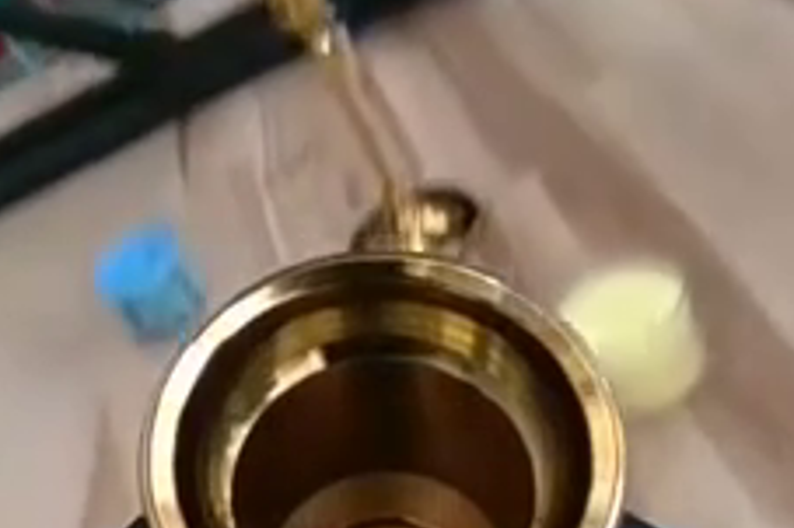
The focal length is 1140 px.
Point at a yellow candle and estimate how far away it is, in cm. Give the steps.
Pixel: (624, 309)
Endpoints: (606, 271), (685, 394)
Size in the image = sqrt((685 - 606)**2 + (394 - 271)**2) = 146 px
True size ~ 5.3 cm
Depth = focal length * true size / size in the image = 1140 * 5.3 / 146 = 41.4 cm
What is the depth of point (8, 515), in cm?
53.9
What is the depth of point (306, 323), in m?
0.09
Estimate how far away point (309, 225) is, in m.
0.60
